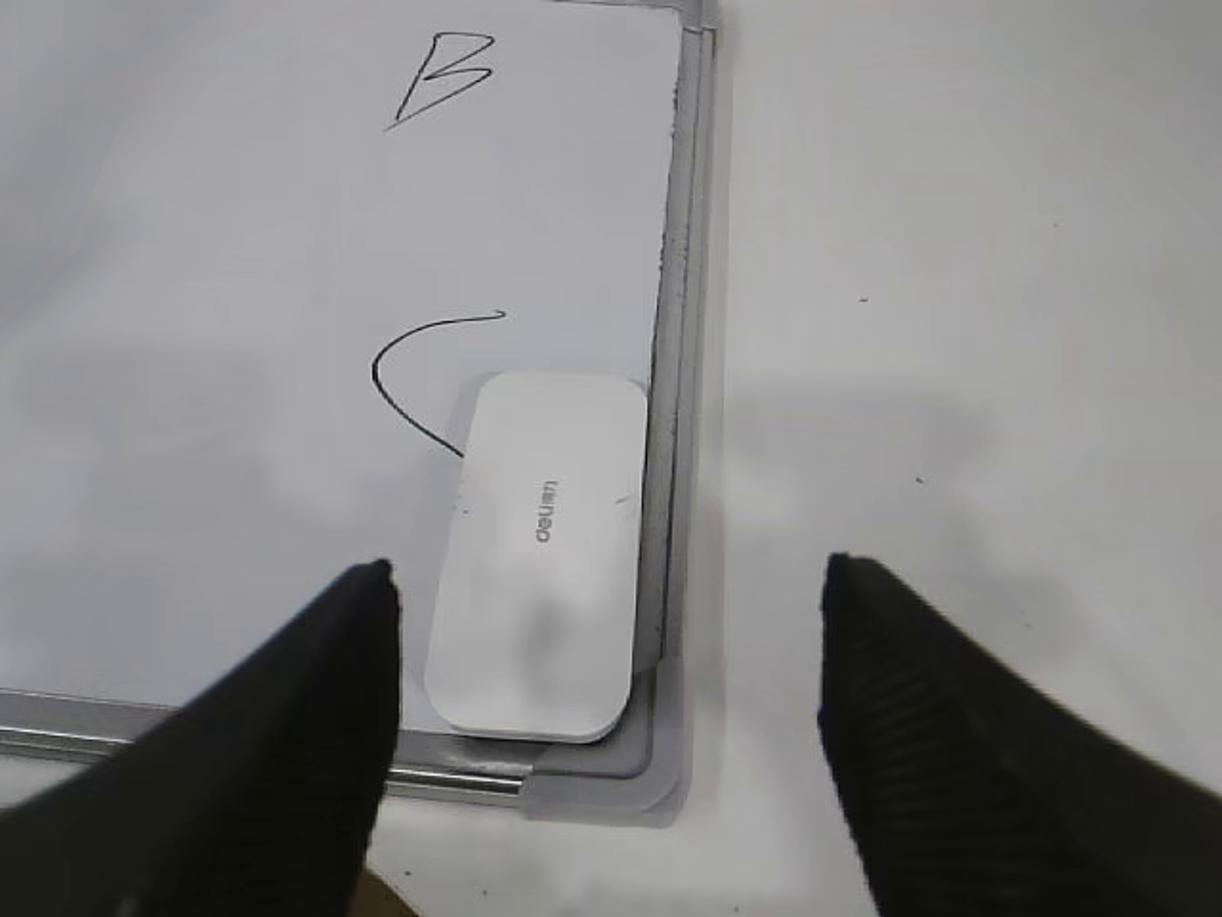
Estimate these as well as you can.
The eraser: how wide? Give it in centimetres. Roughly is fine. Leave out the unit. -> 6
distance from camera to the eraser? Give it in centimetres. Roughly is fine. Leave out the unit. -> 29
